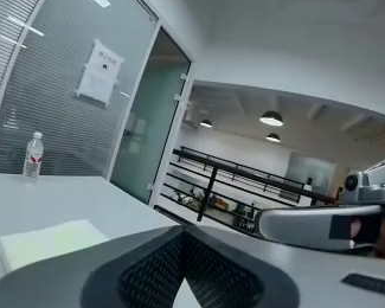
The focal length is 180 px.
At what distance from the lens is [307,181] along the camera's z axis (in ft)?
18.441

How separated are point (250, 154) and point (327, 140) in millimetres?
2496

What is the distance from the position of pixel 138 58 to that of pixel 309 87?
2043 millimetres

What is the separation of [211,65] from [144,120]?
1.354 m

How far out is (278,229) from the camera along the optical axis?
0.428 feet

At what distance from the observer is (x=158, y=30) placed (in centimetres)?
167.9

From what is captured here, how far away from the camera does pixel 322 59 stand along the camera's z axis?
1.856 m

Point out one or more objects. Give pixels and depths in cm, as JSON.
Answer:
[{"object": "folder", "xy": [51, 243], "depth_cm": 31.0}]

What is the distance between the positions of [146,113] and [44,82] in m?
1.271

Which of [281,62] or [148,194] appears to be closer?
[281,62]

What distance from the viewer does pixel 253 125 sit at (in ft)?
17.177

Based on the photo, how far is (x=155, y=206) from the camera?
2683 millimetres

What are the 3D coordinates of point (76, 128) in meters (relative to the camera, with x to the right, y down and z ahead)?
(-0.952, -0.200, 1.291)

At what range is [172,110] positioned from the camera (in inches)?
99.73

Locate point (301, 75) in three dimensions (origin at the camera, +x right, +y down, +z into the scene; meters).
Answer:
(1.406, -0.985, 1.973)

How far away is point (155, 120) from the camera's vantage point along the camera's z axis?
2336mm

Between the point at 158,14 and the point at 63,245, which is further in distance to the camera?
the point at 158,14

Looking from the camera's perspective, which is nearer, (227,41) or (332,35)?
(332,35)
